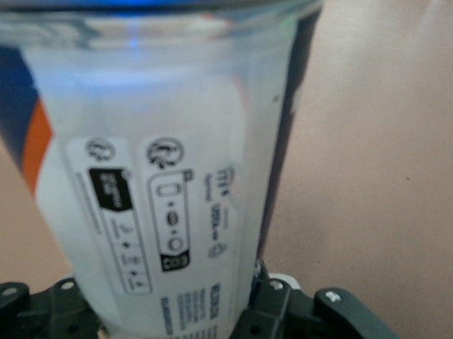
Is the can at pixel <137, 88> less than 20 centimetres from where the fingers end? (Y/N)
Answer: Y
